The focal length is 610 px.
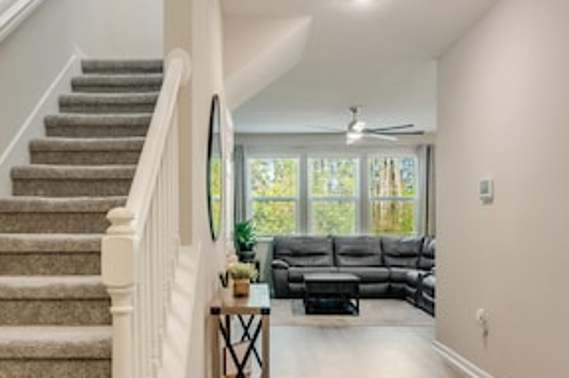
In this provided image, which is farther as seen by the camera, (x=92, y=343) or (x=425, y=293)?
(x=425, y=293)

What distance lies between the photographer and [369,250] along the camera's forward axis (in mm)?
9440

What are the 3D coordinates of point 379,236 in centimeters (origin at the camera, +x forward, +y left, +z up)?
(972, -155, -78)

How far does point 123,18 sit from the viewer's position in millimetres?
5024

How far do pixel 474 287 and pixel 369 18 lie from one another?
212cm

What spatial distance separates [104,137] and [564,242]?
260 cm

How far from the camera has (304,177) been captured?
403 inches

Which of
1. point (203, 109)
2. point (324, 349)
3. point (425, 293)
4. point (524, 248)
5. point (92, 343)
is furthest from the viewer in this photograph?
point (425, 293)

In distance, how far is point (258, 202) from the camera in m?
10.2

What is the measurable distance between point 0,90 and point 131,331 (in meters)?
2.06

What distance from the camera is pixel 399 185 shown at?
1024cm

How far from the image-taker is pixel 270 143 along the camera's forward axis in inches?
403

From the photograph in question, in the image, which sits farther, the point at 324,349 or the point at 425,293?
the point at 425,293

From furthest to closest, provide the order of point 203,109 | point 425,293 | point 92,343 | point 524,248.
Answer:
point 425,293, point 524,248, point 203,109, point 92,343

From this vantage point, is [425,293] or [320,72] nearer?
[320,72]

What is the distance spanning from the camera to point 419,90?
680cm

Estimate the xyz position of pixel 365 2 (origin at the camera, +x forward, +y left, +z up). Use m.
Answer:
(4.12, -0.56, 1.25)

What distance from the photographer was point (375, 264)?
30.8 feet

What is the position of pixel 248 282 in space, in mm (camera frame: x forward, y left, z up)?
(3272, 188, -507)

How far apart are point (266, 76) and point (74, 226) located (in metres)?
2.46

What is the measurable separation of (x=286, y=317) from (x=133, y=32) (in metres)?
3.75

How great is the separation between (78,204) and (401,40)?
123 inches

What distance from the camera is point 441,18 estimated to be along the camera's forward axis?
174 inches
